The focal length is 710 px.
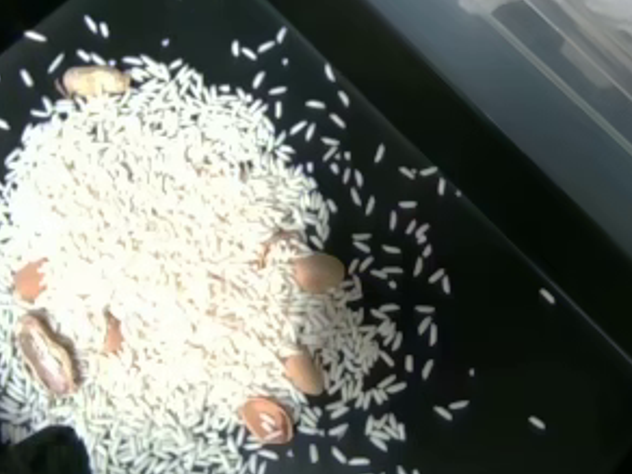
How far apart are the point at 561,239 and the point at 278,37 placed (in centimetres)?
12.1

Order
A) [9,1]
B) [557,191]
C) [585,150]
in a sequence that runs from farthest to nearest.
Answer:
[9,1] > [557,191] > [585,150]

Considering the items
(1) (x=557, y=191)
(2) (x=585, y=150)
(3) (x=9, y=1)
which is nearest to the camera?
(2) (x=585, y=150)

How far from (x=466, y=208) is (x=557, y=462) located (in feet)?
0.303

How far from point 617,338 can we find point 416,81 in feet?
0.376

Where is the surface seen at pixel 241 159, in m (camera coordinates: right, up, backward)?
(-0.025, 0.027, -0.242)

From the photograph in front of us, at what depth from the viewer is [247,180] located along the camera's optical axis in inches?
9.48

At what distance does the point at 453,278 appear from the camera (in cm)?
24.1

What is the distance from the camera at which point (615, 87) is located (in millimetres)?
155

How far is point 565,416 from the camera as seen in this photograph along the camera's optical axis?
9.33 inches

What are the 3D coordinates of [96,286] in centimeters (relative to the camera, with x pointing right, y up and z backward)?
(-6.9, -1.6, -23.3)

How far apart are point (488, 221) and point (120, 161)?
127 millimetres

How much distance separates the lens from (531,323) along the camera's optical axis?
0.241m

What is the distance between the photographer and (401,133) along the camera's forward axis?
0.247 metres

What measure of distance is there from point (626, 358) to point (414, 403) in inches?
3.07

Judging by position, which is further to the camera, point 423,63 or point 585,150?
point 423,63

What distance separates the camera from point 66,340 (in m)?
0.230

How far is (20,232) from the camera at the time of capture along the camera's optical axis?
23.5cm

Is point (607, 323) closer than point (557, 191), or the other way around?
point (557, 191)

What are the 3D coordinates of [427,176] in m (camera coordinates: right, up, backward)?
(0.040, 0.021, -0.246)

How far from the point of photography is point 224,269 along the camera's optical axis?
235 mm

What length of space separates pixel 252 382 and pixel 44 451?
0.475 ft
